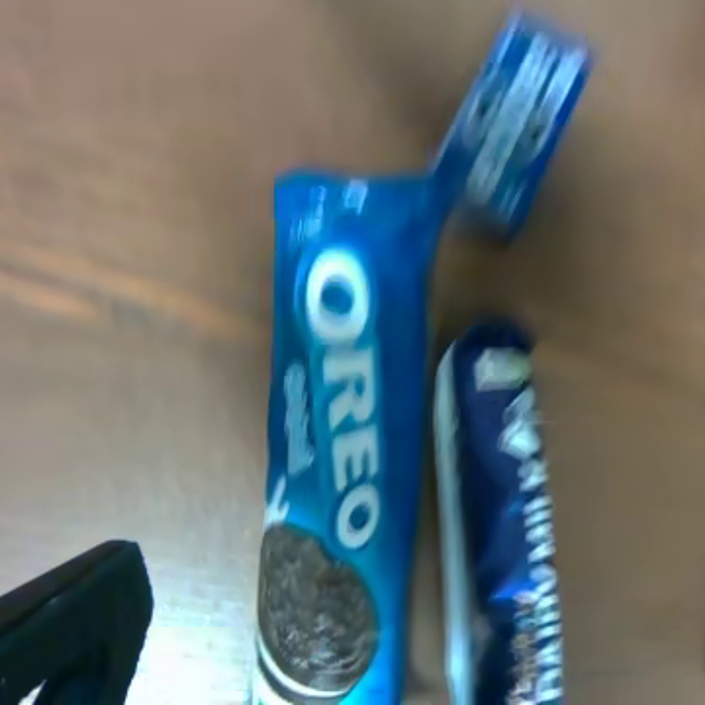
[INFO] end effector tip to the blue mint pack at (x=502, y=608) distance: 113 mm
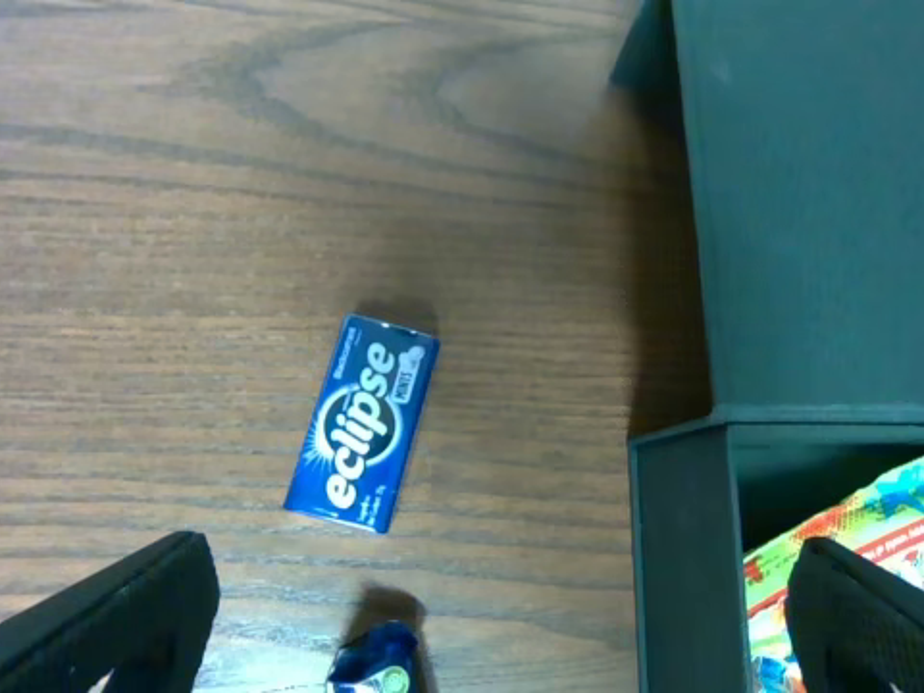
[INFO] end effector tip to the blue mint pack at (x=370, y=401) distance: 149 mm
